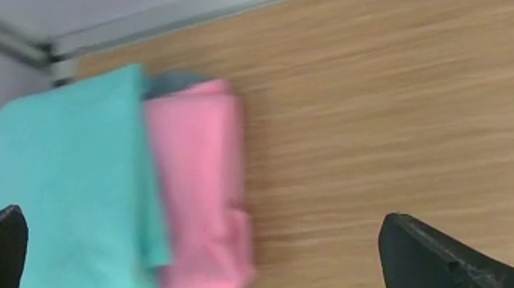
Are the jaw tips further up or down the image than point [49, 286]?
up
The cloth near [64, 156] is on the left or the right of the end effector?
left
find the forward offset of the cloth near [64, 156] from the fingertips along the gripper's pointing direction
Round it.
22cm
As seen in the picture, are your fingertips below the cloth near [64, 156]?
yes
